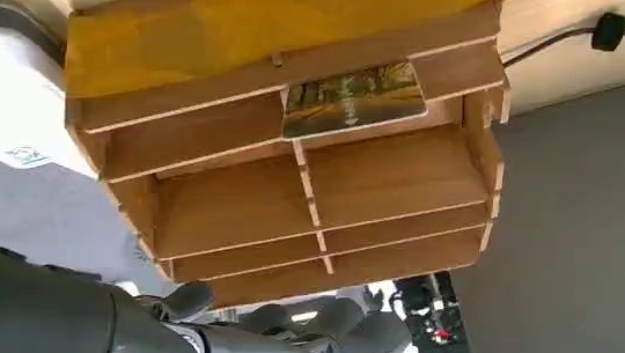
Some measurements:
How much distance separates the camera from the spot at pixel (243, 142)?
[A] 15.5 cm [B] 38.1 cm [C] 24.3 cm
C
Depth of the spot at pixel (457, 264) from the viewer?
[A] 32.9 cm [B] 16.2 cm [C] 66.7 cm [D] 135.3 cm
A
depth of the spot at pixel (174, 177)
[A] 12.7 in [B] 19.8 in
A
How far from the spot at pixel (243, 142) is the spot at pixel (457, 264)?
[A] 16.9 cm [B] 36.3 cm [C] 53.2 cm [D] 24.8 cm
A
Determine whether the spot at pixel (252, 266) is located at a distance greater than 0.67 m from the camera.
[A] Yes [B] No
B
